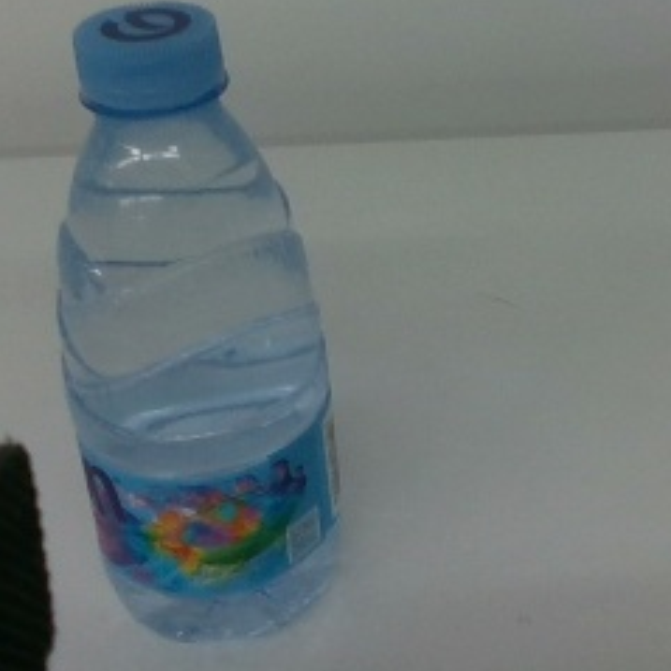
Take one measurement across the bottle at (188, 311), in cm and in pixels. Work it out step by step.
Real size ~ 16.0 cm
Opposite edges: (150, 4), (229, 636)
Apparent size = sqrt((229 - 150)**2 + (636 - 4)**2) = 637 px
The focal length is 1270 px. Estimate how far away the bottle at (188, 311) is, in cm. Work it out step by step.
Distance = focal length * real size / apparent size = 1270 * 16.0 / 637 = 31.9 cm
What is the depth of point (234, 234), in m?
0.289
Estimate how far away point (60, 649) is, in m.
0.332
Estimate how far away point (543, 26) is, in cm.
62.4
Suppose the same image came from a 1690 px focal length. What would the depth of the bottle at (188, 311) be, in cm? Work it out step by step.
Distance = focal length * real size / apparent size = 1690 * 16.0 / 637 = 42.4 cm
